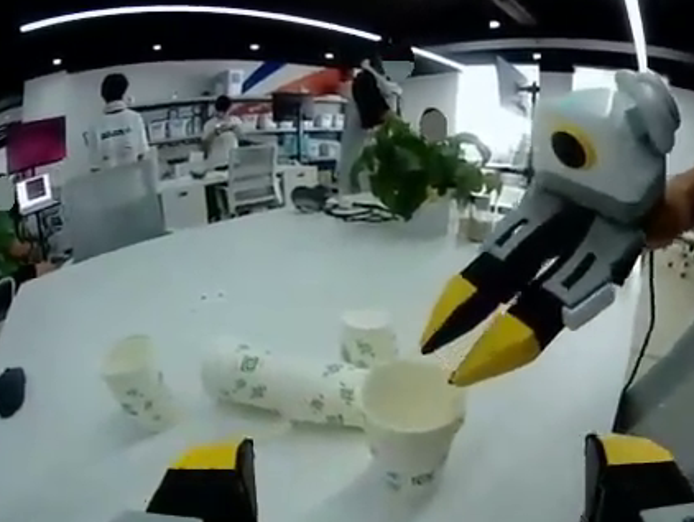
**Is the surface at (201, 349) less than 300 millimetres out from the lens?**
No.

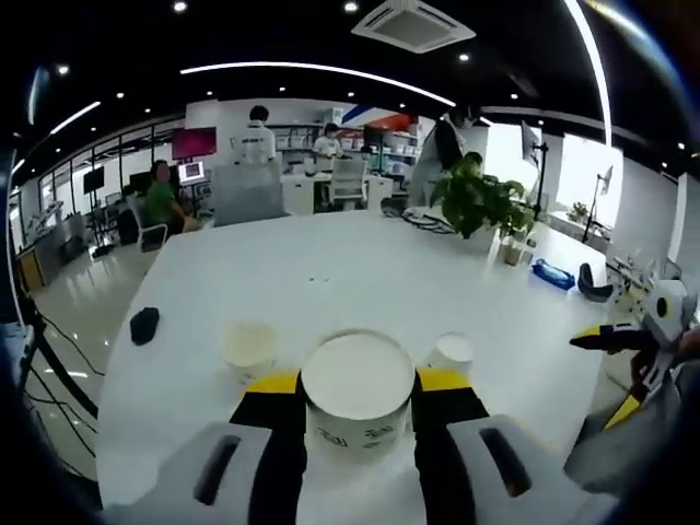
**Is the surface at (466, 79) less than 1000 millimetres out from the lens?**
No.

